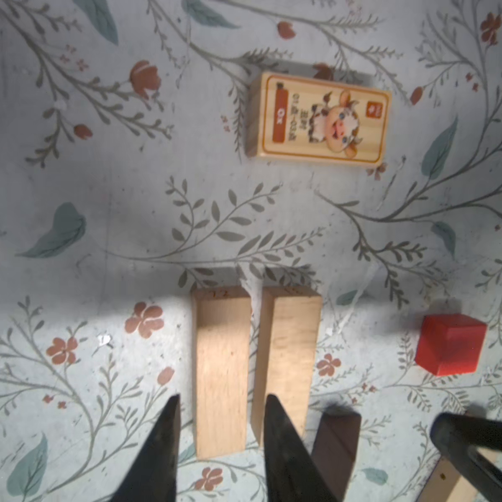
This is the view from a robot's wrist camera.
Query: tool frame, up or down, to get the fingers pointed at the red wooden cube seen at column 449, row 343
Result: It's down.
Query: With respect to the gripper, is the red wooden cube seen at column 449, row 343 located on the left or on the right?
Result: Right, as far as I can tell.
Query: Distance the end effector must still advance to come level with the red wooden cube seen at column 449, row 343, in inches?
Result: That'd be 2.2 inches.
